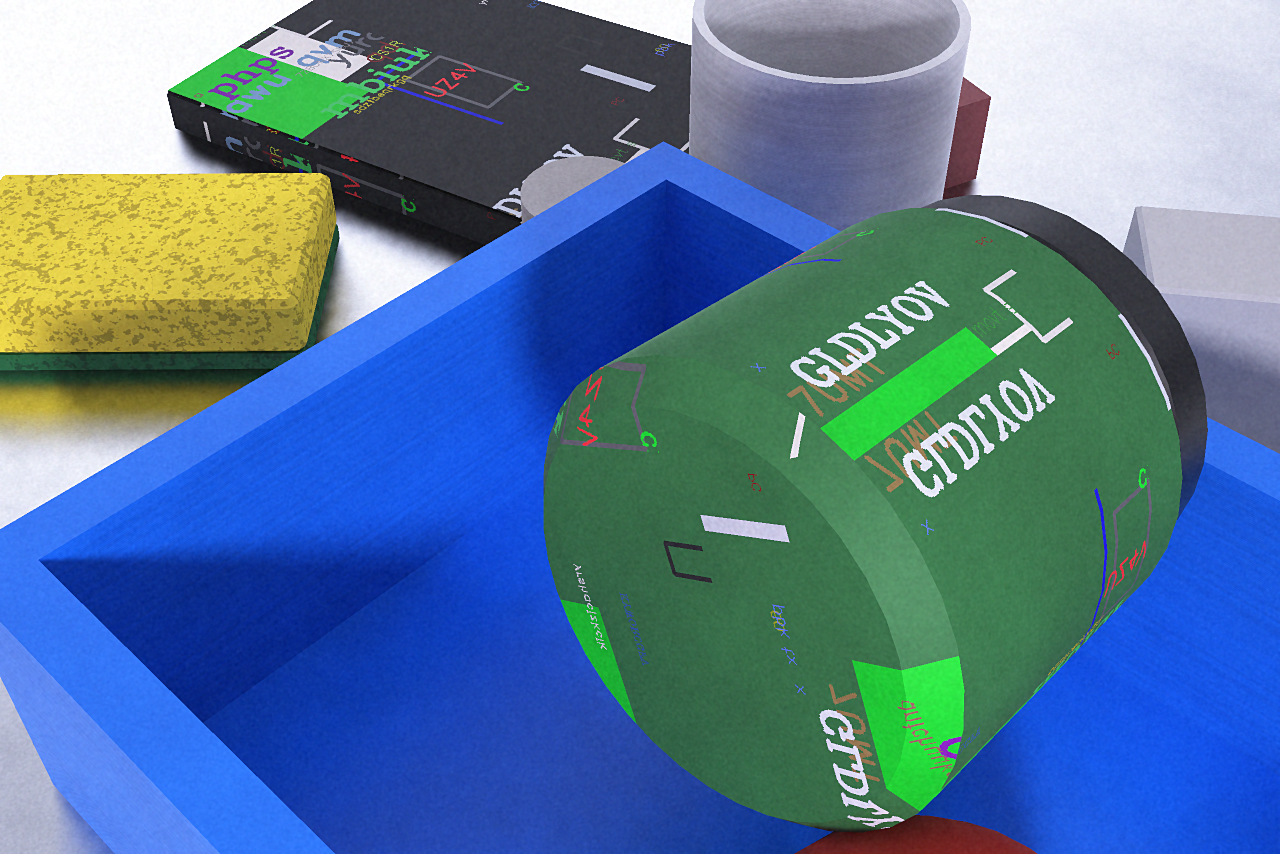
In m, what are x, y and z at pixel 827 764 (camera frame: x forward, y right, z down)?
(0.233, 0.030, 0.054)

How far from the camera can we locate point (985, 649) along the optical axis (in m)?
0.216

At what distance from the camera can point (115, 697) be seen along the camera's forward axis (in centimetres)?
25.3

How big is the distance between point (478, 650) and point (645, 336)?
99 mm

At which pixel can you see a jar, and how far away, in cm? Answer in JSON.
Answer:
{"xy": [873, 502], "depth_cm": 20.8}

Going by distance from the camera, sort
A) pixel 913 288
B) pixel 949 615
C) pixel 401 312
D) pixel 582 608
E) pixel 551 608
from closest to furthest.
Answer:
pixel 949 615 < pixel 913 288 < pixel 582 608 < pixel 401 312 < pixel 551 608

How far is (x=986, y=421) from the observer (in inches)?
8.80

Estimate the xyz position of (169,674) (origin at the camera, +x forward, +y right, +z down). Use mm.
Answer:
(319, -103, 54)

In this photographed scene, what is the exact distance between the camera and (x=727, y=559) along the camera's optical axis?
0.229 metres

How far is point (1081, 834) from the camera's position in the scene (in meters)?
0.314

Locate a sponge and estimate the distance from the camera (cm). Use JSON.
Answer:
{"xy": [163, 269], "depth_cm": 42.3}

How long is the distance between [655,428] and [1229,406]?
8.69 inches

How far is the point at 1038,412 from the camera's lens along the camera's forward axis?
9.07 inches

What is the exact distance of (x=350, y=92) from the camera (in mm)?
514

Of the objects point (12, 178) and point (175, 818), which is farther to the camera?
point (12, 178)

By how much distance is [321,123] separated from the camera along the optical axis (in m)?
0.500

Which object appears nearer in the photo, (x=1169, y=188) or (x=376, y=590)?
(x=376, y=590)

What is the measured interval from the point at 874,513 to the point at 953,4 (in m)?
0.242

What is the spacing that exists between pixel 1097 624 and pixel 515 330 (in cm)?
15.8
